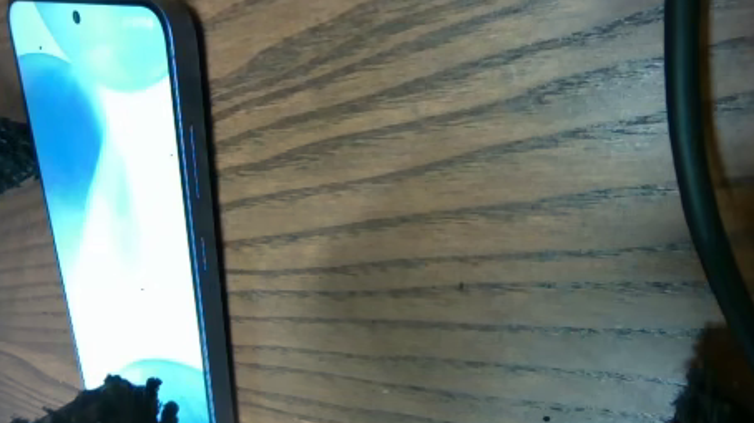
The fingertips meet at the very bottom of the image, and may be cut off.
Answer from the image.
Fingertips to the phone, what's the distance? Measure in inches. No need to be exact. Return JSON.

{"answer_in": 5}

